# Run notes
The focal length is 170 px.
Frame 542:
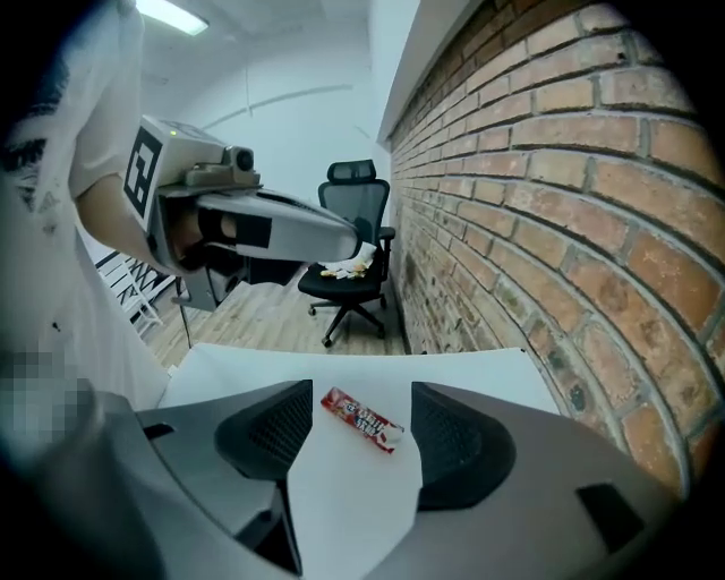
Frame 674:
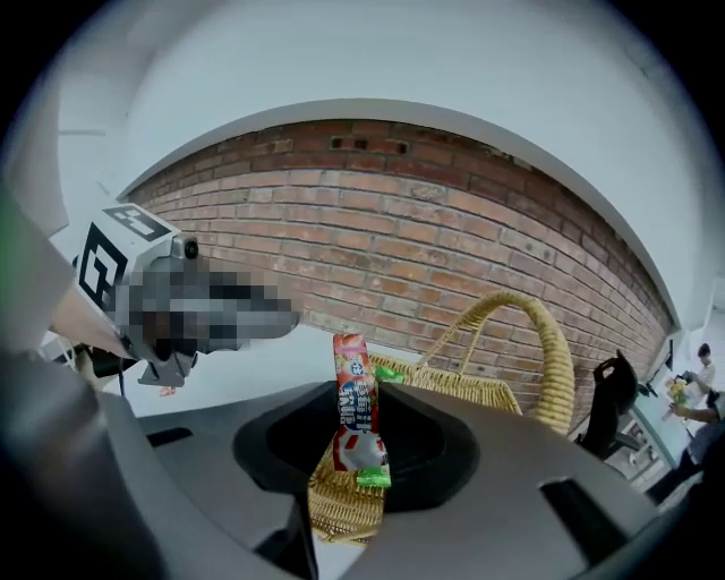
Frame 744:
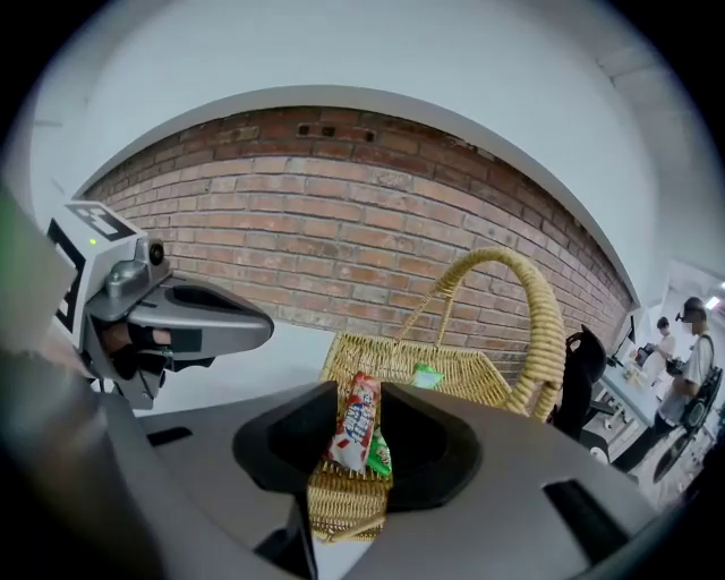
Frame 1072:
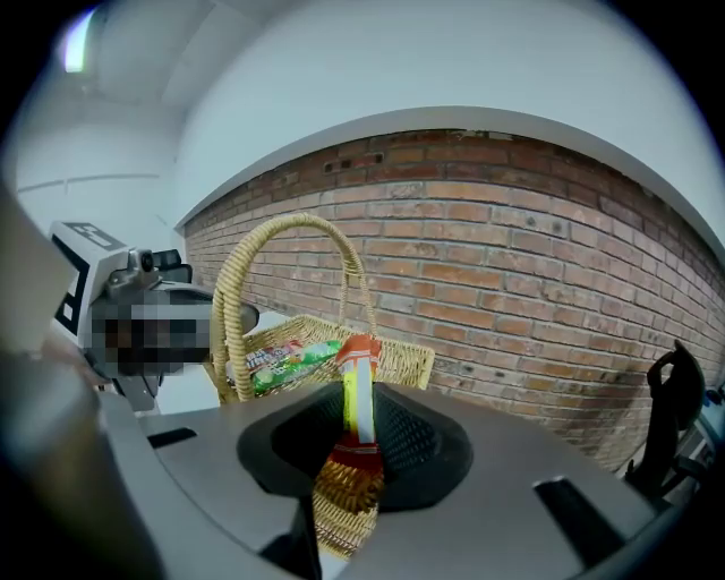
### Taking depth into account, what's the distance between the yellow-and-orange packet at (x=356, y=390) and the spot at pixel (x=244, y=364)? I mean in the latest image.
70 mm

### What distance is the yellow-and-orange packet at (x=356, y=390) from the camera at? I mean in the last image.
106 mm

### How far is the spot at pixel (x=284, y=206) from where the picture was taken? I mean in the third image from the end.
502 mm

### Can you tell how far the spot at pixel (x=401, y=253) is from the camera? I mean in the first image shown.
1236 mm

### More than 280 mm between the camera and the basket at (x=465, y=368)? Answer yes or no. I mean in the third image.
No

